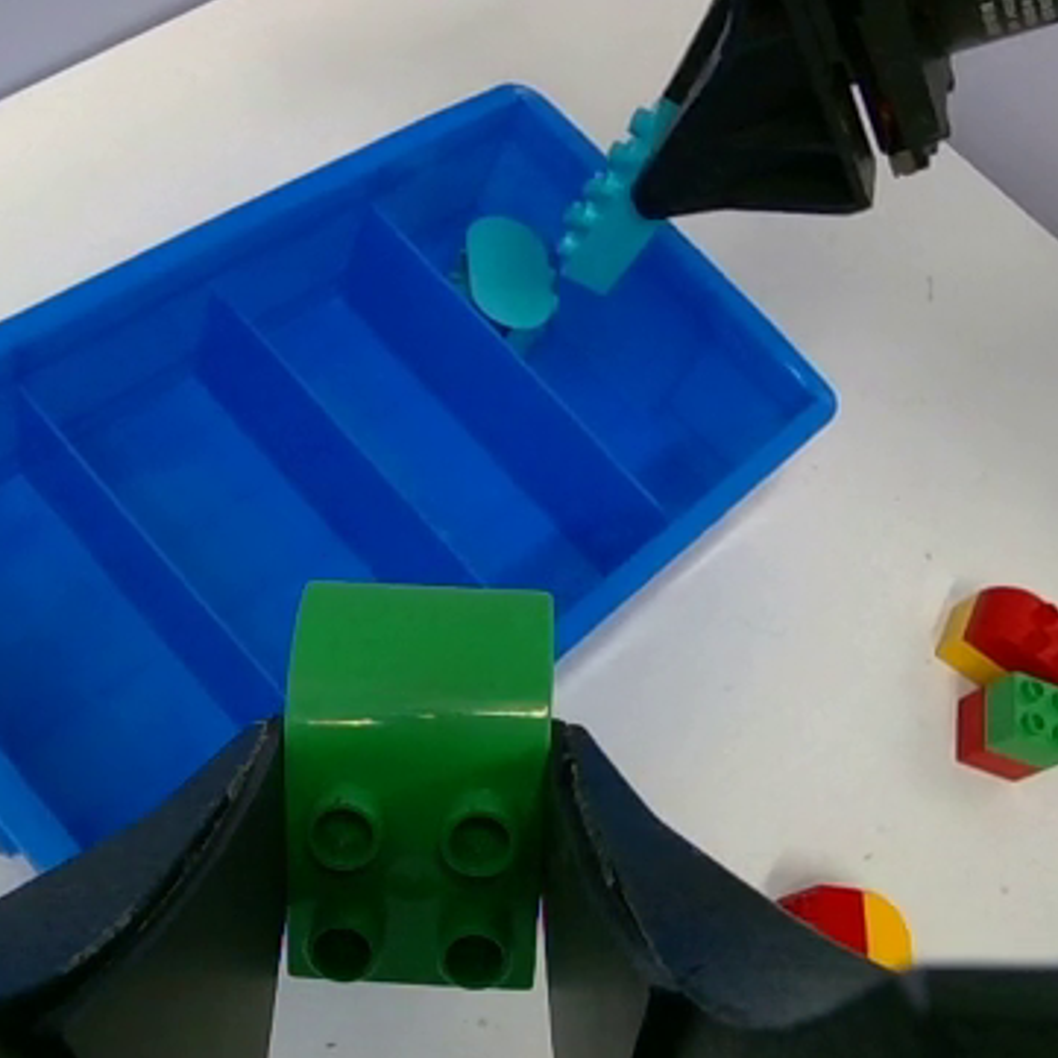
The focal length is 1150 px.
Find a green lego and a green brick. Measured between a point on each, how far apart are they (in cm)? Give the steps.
Green lego: pixel (417, 710), depth ≈ 13.3 cm
Green brick: pixel (1030, 710), depth ≈ 48.9 cm
Gap in the image plane ≈ 25.1 cm
Depth gap = 48.9 − 13.3 = 35.6 cm
Straight-line distance = √(gap in the image plane² + depth gap²) = √(25.1² + 35.6²) = 43.6 cm
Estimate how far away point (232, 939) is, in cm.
10.5
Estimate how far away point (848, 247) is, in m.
0.64
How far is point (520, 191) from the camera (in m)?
0.51
